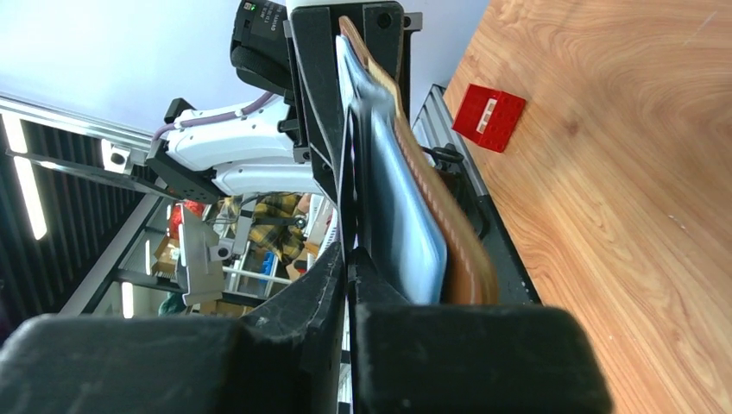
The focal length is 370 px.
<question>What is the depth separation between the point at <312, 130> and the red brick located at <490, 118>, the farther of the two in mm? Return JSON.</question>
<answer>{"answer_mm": 185}</answer>
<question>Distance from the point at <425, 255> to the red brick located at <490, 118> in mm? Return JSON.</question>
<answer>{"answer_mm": 355}</answer>
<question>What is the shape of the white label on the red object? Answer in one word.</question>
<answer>Rectangular</answer>
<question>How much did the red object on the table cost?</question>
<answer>I can't tell its price from a photo.</answer>
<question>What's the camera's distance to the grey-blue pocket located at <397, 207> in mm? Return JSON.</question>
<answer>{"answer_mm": 113}</answer>
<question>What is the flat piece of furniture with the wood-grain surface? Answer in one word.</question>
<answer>Table</answer>
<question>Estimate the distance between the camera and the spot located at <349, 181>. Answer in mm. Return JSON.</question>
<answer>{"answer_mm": 148}</answer>
